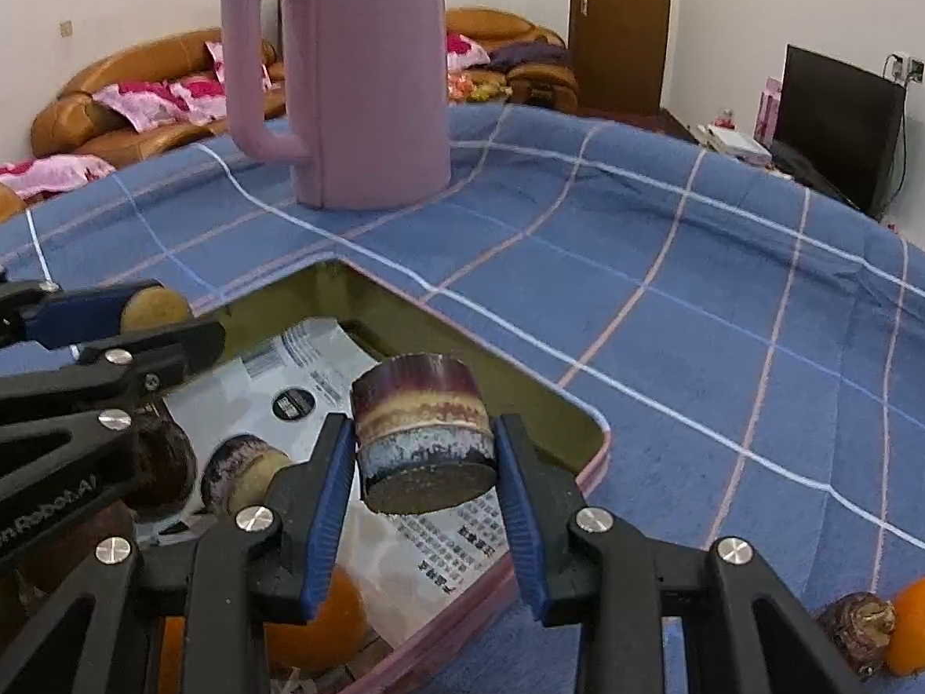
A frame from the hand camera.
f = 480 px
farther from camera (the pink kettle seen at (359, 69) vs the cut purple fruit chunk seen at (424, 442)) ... pink kettle
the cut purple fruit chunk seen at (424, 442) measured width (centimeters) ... 3.2
